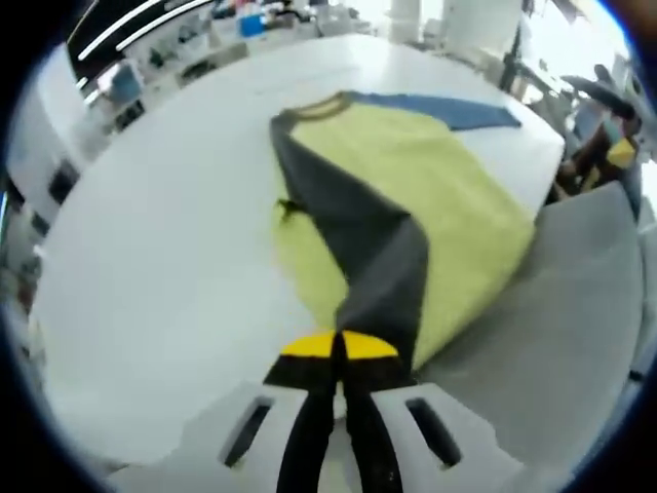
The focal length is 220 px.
<question>Can you tell me whether the grey sleeve @ [363, 241] or point [259, 193] is closer to the camera?</question>
<answer>the grey sleeve @ [363, 241]</answer>
<question>Tell me the distance between the grey sleeve @ [363, 241] and point [256, 363].</question>
<answer>about 16 centimeters</answer>
<question>What's the additional depth of point [280, 267] compared with point [256, 363]?</question>
<answer>about 4 centimeters</answer>
<question>Now find how far point [267, 242] is from point [285, 371].</question>
<answer>about 17 centimeters</answer>
<question>Range to point [491, 198]?</question>
<answer>about 23 centimeters</answer>
